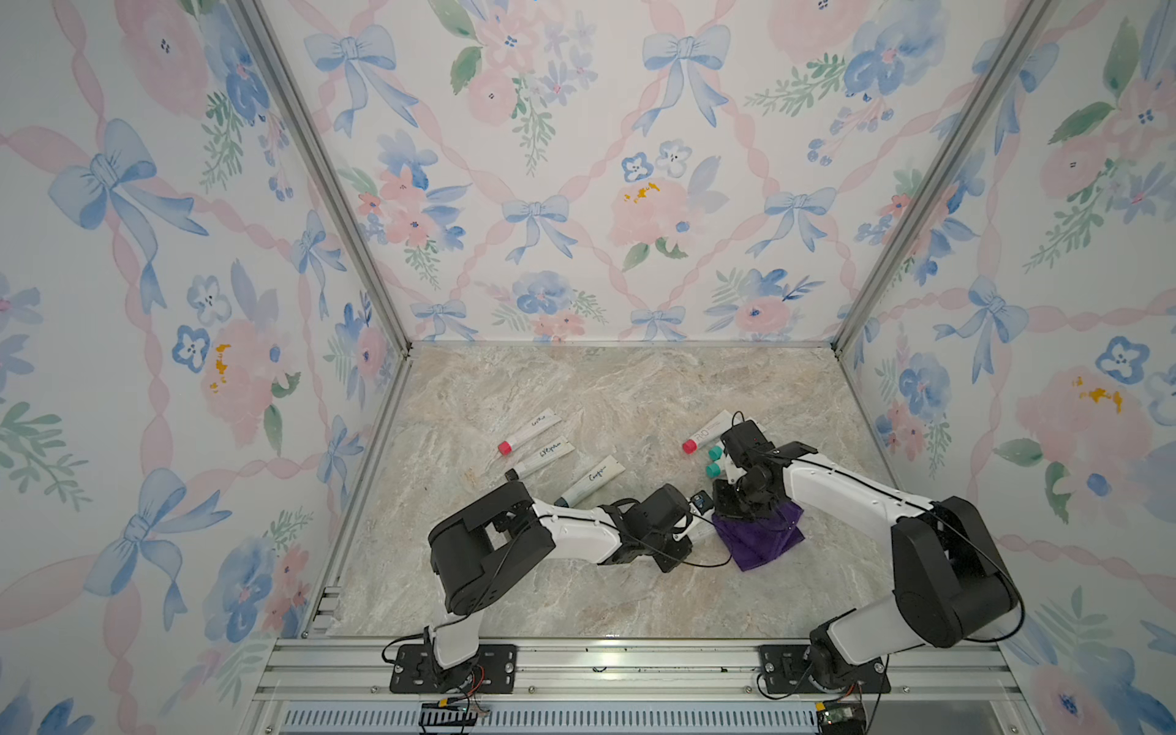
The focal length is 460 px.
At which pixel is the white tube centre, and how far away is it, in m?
(609, 469), 0.989 m
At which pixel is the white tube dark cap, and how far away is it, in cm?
(554, 451), 101.3 cm
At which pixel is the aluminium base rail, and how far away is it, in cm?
(718, 680), 75.6 cm
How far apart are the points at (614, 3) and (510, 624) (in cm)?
104.1
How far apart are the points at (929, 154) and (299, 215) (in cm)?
120.6
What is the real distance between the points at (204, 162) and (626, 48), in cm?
65.8
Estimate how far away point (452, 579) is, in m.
0.499
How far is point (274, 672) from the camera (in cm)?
77.4
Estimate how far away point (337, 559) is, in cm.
90.7
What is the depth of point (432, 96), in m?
0.813
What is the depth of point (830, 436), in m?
1.052
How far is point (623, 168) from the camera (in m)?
0.910
